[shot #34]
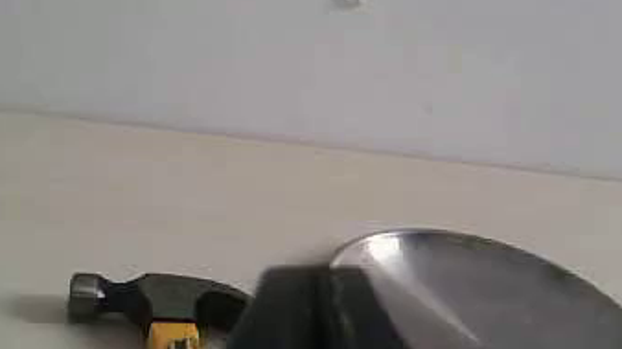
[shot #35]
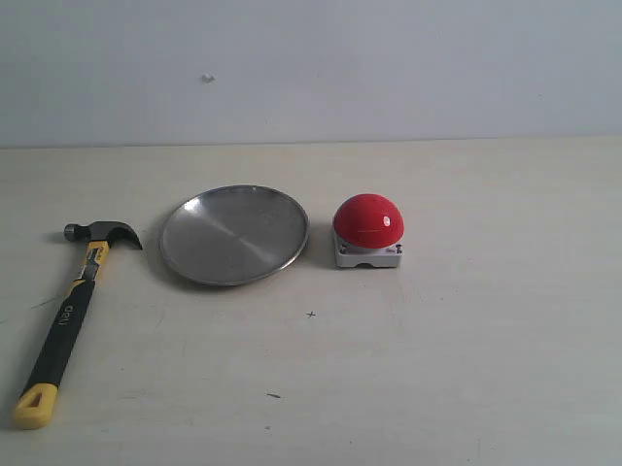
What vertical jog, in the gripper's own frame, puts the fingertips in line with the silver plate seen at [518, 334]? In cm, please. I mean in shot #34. 25.0 down
